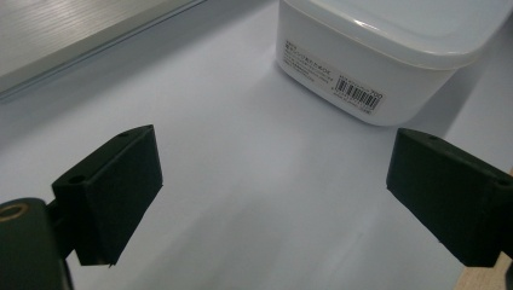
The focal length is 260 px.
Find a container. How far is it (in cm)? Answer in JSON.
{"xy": [374, 54], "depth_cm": 12.8}
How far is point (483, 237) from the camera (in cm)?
6.1
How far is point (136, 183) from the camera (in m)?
0.08
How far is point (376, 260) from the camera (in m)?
0.13
